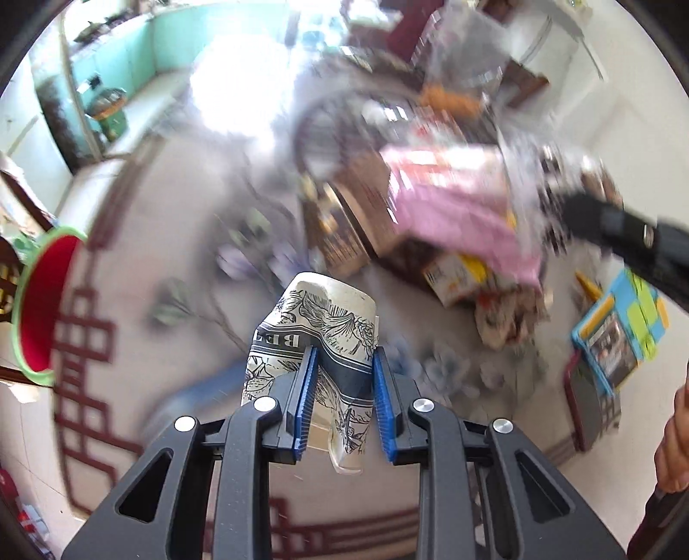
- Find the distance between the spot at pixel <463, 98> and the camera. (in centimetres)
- Approx. 40.0 cm
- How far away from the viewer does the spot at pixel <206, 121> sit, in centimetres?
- Approx. 26.8 cm
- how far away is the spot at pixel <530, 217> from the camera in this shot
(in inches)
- Approx. 3.5 in
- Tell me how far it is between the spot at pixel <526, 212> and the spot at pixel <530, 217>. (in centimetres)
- Approx. 0.3 cm
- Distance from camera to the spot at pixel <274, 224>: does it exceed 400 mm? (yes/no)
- No
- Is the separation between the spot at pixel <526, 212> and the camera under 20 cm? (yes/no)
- Yes
